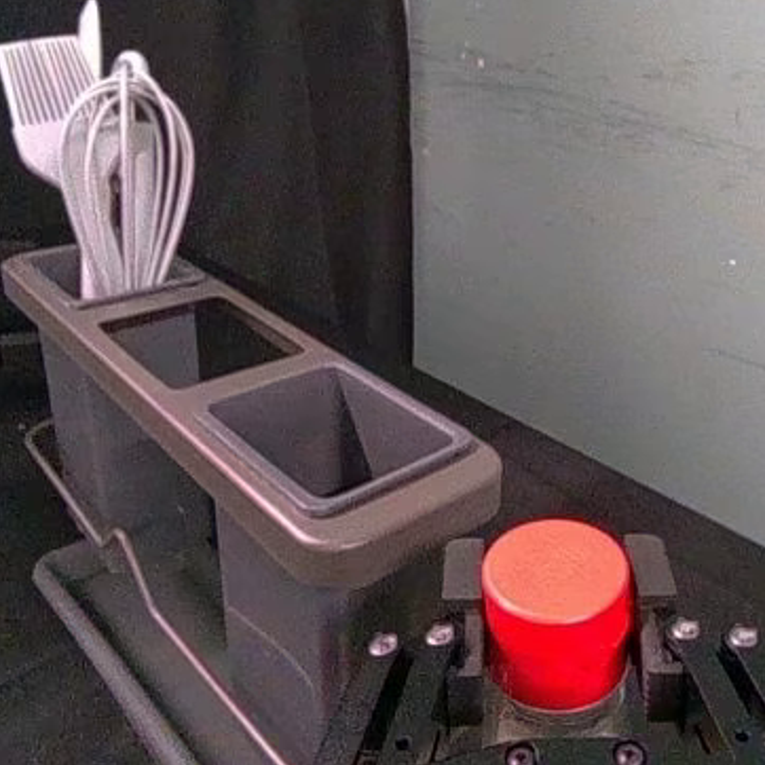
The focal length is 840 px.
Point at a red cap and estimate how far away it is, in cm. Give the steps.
Pixel: (556, 575)
Endpoints: (487, 614), (630, 614)
Size in pixels = 630 - 487 = 143 px
Actual size ≈ 2.4 cm
Distance from the camera = focal length × actual size / size in pixels = 840 × 2.4 / 143 = 14.1 cm
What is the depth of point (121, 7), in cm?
83.0
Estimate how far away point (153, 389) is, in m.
0.24
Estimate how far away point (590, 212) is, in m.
0.84
